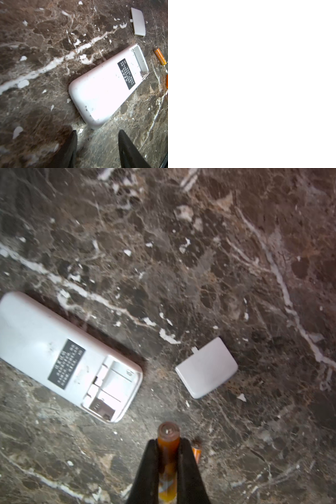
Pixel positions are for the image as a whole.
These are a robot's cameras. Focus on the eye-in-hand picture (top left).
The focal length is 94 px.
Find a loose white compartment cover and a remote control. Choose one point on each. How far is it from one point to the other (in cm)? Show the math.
Loose white compartment cover: pixel (138, 21), depth: about 18.0 cm
Remote control: pixel (109, 87), depth: about 10.6 cm
Gap across the image: about 13.0 cm
Depth gap = 18.0 - 10.6 = 7.4 cm
Total distance = sqrt(gap across the image^2 + depth gap^2) = sqrt(13.0^2 + 7.4^2) = 15.0 cm
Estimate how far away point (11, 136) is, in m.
0.073
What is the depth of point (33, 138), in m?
0.080
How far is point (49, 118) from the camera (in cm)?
8.8
